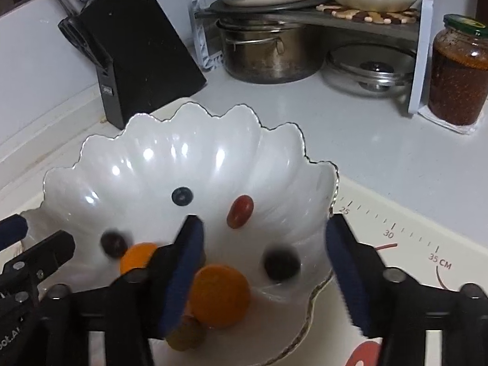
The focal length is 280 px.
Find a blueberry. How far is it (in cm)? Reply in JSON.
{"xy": [181, 196], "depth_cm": 27.0}
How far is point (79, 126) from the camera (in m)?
0.423
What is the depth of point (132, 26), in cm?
33.9
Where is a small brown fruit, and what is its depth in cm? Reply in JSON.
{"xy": [186, 335], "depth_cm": 15.2}
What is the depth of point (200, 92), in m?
0.487
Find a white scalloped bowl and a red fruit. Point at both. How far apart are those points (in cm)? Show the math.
White scalloped bowl: pixel (113, 151), depth ≈ 28.4 cm
Red fruit: pixel (239, 211), depth ≈ 24.6 cm
Offset in the image plane ≈ 15.5 cm
Depth offset = 28.4 - 24.6 = 3.8 cm
Total distance = √(offset in the image plane² + depth offset²) = √(15.5² + 3.8²) = 16.0 cm
